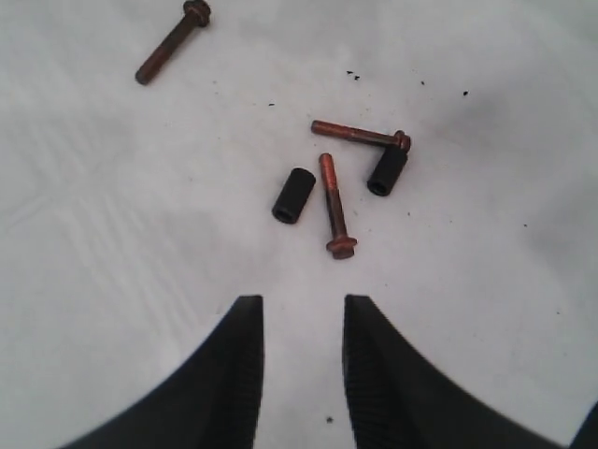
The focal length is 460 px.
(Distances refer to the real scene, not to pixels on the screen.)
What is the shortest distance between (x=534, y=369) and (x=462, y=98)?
21.3cm

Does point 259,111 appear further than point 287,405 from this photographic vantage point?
Yes

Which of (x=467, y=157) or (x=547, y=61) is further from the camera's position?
(x=547, y=61)

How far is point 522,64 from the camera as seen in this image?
0.43m

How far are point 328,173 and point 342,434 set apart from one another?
158 mm

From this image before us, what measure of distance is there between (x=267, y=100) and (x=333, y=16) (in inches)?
4.10

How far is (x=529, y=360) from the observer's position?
0.32 metres

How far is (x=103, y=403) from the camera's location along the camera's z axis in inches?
9.20

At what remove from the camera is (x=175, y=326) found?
0.840 ft

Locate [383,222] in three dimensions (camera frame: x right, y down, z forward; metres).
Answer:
(0.058, 0.012, 0.321)

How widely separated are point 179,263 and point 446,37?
302 millimetres

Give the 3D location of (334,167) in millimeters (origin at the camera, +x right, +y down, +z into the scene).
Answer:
(24, -25, 317)

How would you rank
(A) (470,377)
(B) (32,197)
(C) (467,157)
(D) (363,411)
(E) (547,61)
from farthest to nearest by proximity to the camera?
1. (E) (547,61)
2. (C) (467,157)
3. (A) (470,377)
4. (B) (32,197)
5. (D) (363,411)

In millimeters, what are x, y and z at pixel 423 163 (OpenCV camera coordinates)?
(94, -31, 350)

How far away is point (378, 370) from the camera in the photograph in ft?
0.27

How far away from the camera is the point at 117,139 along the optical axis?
283 mm

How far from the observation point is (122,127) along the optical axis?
28.7 cm

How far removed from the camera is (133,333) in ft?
0.82

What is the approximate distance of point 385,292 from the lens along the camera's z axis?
302 mm

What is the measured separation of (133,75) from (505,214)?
287 millimetres

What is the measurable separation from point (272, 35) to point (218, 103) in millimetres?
77

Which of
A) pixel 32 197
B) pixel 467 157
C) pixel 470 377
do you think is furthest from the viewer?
pixel 467 157

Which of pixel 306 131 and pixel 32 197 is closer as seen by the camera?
pixel 32 197
